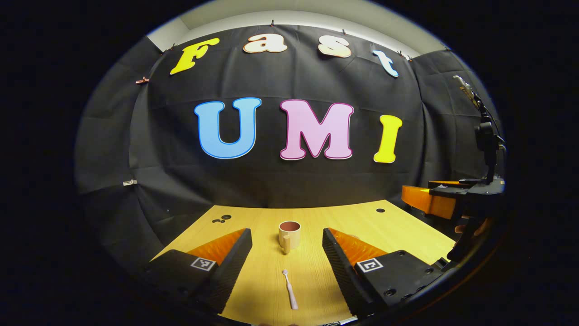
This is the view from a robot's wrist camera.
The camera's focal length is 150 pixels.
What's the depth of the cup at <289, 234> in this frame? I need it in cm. 39.9 centimeters.
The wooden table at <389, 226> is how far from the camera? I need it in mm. Its depth is about 486 millimeters.
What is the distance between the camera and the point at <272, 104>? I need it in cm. It's roughly 58.3 centimeters from the lens.
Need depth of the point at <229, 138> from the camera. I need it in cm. Depth: 60.9 centimeters.
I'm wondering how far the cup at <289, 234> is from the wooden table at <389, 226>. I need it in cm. Roughly 46.6 centimeters in a straight line.
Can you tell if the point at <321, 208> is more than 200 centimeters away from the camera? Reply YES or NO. NO
